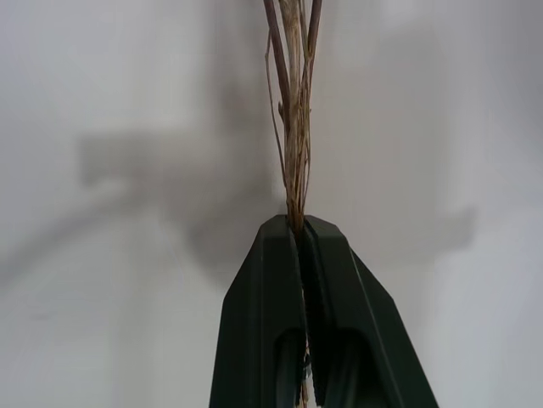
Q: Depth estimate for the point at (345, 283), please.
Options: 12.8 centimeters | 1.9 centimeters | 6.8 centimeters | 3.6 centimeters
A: 6.8 centimeters
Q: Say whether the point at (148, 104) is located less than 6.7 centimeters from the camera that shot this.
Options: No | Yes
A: No
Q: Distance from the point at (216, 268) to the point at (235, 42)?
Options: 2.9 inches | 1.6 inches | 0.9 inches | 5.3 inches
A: 2.9 inches
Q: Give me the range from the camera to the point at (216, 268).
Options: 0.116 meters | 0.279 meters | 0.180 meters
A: 0.116 meters
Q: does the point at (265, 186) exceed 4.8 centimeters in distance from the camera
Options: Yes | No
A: Yes
